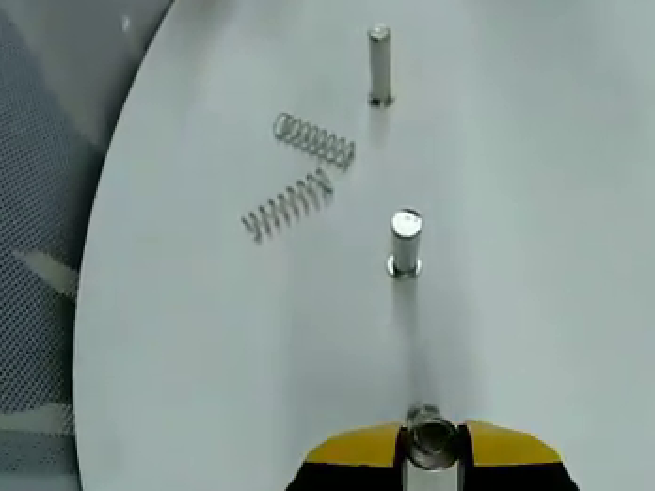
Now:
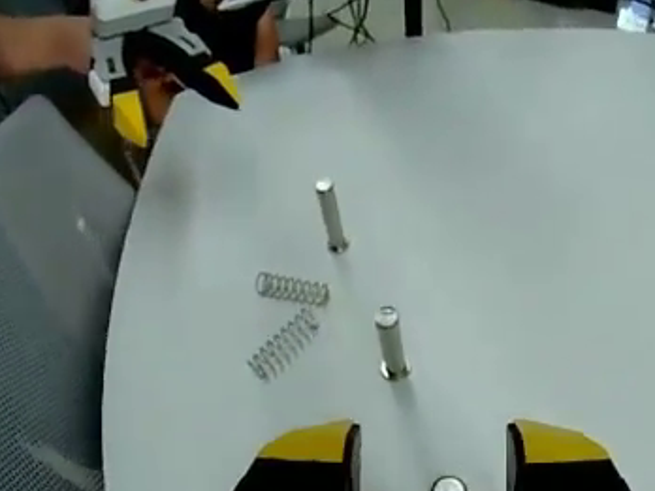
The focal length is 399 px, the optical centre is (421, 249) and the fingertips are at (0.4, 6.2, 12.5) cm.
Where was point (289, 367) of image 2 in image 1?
[288, 230]
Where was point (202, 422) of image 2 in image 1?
[182, 277]
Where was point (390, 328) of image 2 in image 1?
[409, 238]
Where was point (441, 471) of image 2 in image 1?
[426, 388]
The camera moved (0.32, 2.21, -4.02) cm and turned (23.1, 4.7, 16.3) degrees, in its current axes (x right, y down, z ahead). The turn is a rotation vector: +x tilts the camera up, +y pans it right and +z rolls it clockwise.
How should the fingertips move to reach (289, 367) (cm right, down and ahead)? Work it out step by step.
In image 1: (288, 230)
Lens distortion: too large to triangulate
Depth by eye ≈ 22.6 cm
Right of the camera ≈ -8.0 cm
Down from the camera ≈ 7.2 cm
Offset = (right, down, depth) - fingertips = (-8.0, 7.2, 22.6) - (0.4, 6.2, 12.5) = (-8.4, 1.0, 10.1) cm
Would the fingertips close on that exact spot? no
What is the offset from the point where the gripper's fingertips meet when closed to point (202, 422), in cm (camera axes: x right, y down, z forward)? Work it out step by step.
In image 1: (182, 277)
Lens distortion: too large to triangulate
Depth by eye ≈ 19.7 cm
Right of the camera ≈ -13.2 cm
Down from the camera ≈ 10.4 cm
Offset = (right, down, depth) - fingertips = (-13.2, 10.4, 19.7) - (0.4, 6.2, 12.5) = (-13.6, 4.2, 7.2) cm
Would the fingertips close on that exact spot? no
